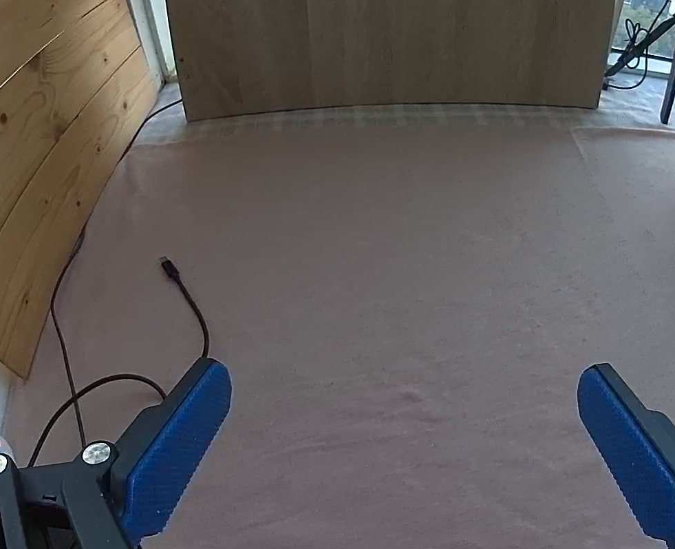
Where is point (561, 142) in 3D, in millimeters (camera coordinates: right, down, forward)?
(255, -151, 422)

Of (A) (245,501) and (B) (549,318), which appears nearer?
(A) (245,501)

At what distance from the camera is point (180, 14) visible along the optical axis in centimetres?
41.3

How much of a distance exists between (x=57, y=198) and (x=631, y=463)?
0.48 m

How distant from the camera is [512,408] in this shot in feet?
0.86

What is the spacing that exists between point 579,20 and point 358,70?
0.29 m

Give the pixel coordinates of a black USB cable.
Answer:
(190, 298)

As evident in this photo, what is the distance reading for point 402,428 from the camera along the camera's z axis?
0.27 m

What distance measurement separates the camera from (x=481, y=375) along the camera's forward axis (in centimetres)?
28.1

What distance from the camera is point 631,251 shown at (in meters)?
0.32

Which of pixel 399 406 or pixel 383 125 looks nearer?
pixel 399 406

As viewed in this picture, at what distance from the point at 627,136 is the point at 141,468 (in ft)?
1.88

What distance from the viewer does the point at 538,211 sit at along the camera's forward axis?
1.195 feet

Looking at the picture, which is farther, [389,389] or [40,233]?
[40,233]

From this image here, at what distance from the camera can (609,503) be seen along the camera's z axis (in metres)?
0.21

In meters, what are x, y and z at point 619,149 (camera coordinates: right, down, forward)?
(0.333, -0.146, 0.408)

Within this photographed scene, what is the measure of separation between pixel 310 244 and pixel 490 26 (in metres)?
0.33

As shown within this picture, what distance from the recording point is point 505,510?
22.3 centimetres
